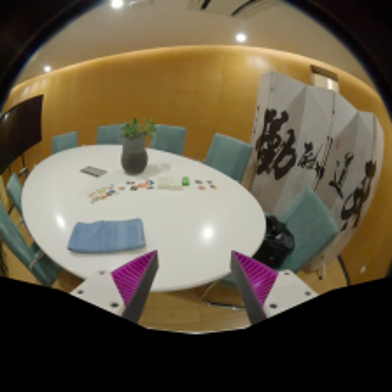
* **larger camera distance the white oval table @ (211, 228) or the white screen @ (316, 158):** The white screen.
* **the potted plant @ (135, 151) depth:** 95cm.
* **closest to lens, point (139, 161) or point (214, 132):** Point (139, 161).
